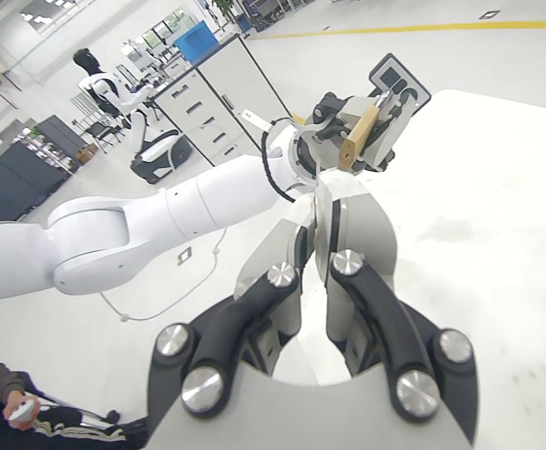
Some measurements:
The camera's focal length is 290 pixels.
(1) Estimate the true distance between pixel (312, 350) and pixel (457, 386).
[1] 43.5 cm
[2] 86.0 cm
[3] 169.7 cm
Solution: 1
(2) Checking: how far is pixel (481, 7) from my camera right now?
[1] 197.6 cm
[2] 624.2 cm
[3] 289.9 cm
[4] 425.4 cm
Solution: 1
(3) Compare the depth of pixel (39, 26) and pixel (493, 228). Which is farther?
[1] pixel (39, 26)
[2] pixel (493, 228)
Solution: 1
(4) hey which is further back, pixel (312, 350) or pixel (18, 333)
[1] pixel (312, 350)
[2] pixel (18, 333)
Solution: 2
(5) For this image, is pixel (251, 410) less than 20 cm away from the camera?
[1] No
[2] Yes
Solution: 2
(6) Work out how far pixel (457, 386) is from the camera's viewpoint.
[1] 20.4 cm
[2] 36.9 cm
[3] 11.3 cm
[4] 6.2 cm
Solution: 4
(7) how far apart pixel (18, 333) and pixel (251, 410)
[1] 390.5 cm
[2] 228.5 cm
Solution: 1
